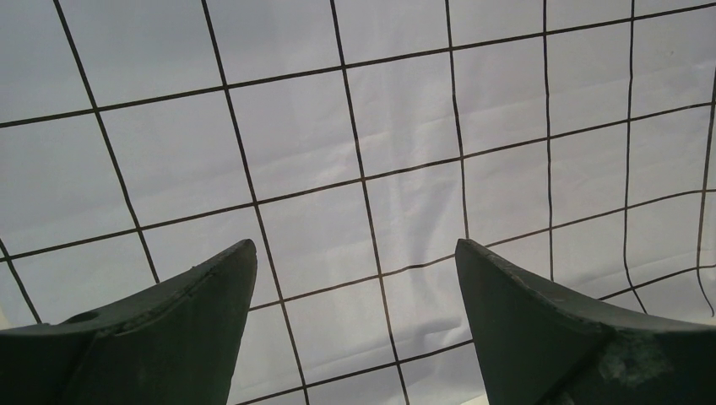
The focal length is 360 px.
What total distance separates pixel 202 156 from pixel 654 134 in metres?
0.39

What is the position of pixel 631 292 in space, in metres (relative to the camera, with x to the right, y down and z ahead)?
(0.272, 0.088, 0.359)

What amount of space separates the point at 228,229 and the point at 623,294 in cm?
37.6

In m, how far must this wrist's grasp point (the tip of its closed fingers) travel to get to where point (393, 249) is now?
0.15

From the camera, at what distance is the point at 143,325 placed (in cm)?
7.1

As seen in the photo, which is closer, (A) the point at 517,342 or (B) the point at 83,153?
(A) the point at 517,342

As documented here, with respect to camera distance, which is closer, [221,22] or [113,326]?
[113,326]

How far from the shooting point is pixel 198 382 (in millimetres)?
95

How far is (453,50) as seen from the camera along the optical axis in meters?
0.27

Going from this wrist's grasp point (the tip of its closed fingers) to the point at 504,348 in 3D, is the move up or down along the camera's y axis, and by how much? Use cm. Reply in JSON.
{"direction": "down", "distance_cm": 2.3}

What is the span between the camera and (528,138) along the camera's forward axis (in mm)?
302

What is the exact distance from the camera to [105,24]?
0.724 feet

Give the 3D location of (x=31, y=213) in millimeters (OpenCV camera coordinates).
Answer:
(-216, 7, 237)

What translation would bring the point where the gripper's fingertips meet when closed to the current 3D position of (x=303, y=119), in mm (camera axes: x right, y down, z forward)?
(-39, -78, 110)

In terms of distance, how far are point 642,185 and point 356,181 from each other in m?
0.28

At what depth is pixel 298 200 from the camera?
273 millimetres

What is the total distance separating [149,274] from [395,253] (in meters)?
0.19

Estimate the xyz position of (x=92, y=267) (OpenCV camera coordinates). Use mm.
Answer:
(-188, 44, 253)

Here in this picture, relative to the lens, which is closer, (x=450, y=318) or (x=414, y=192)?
(x=414, y=192)

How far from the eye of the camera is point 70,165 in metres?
0.23

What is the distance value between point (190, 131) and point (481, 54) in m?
0.22

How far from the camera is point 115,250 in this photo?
25.3 cm

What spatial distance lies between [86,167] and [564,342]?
28.1cm

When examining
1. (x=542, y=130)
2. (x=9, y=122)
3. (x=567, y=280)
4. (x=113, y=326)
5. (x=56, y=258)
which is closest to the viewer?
(x=113, y=326)

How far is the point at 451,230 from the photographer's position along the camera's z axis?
30.6 centimetres

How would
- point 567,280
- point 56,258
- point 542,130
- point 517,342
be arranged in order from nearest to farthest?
1. point 517,342
2. point 56,258
3. point 542,130
4. point 567,280

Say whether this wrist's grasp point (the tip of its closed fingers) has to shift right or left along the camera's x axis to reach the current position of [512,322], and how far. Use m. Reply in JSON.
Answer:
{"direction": "right", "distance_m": 0.042}
